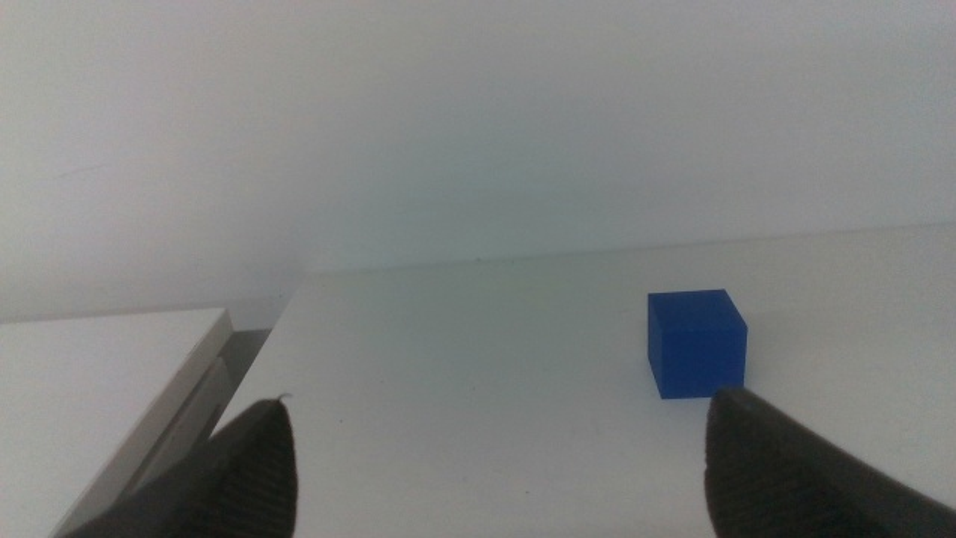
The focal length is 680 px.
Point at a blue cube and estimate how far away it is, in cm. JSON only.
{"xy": [695, 320], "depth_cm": 40.5}
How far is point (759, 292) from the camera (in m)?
0.536
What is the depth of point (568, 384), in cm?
45.0
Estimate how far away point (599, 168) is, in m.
0.601
